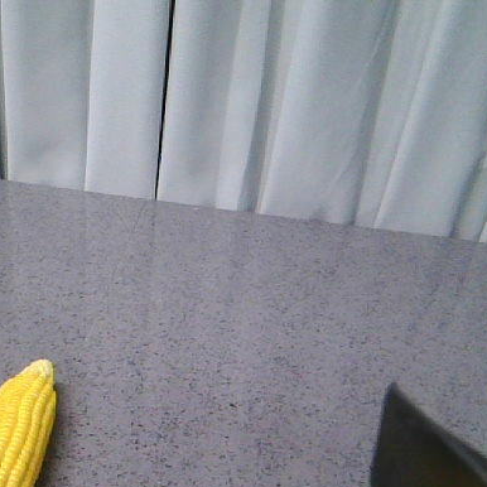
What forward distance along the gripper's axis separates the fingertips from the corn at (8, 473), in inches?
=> 7.0
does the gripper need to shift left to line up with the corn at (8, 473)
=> yes
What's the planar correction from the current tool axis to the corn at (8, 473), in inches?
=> left 3.3, then down 5.5
